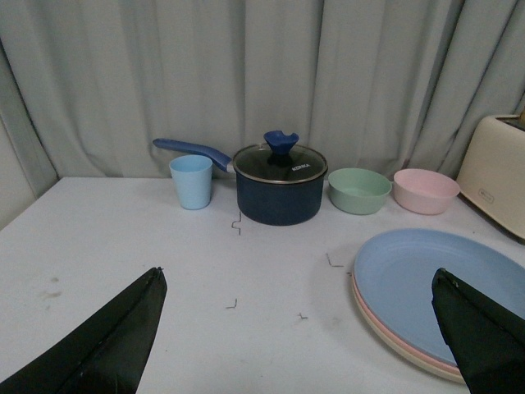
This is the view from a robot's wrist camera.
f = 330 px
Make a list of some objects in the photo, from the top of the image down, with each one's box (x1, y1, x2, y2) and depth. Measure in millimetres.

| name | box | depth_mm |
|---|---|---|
| gray curtain | [0, 0, 525, 177] | 603 |
| gray curtain | [0, 51, 57, 198] | 641 |
| cream toaster | [457, 111, 525, 243] | 589 |
| dark blue saucepan | [153, 131, 327, 226] | 517 |
| glass pot lid | [233, 144, 327, 184] | 566 |
| light blue cup | [170, 154, 212, 210] | 566 |
| green bowl | [328, 168, 392, 215] | 672 |
| pink bowl | [394, 168, 460, 215] | 679 |
| blue plate | [354, 229, 525, 366] | 461 |

